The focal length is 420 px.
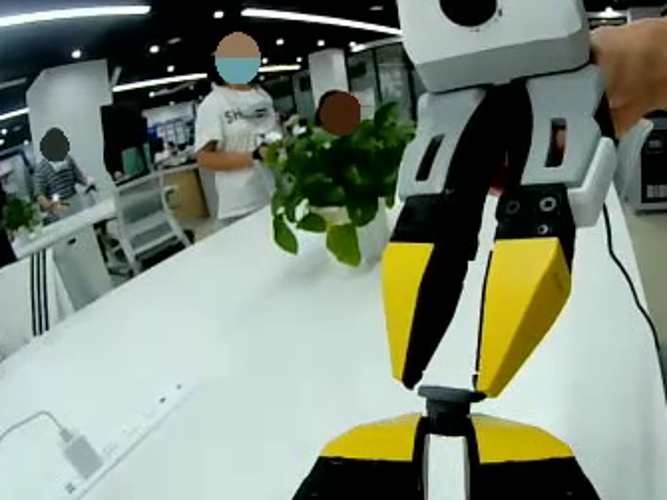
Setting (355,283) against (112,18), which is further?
(112,18)

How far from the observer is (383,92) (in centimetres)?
551.5

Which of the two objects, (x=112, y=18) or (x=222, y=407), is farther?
(x=112, y=18)

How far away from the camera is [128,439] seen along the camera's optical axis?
467 mm

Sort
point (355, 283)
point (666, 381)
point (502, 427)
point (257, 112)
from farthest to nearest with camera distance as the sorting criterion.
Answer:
point (257, 112) > point (355, 283) > point (666, 381) > point (502, 427)

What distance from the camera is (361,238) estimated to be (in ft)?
2.609

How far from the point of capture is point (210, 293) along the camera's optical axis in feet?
2.895

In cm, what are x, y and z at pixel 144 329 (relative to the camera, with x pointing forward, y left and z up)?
(77.5, 38.6, -15.6)

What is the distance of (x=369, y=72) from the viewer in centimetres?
555.0

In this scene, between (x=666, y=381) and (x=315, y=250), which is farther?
(x=315, y=250)

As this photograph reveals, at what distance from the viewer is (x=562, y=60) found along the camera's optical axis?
0.425ft

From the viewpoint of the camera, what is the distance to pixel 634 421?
0.985 ft

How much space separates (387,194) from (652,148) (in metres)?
2.471

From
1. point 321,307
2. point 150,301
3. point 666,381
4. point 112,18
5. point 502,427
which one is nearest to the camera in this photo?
point 502,427

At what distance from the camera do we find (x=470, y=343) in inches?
19.93

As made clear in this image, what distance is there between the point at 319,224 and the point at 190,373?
1.180 feet

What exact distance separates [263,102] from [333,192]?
1.142 m

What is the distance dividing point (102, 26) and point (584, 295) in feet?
19.794

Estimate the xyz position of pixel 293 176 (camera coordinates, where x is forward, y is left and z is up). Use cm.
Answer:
(79.8, 7.9, 13.9)

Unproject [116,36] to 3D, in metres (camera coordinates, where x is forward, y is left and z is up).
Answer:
(4.881, 3.283, 2.878)

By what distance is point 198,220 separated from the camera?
15.759 ft

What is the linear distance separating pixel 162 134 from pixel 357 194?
6340 millimetres

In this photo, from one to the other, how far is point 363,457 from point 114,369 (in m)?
0.709
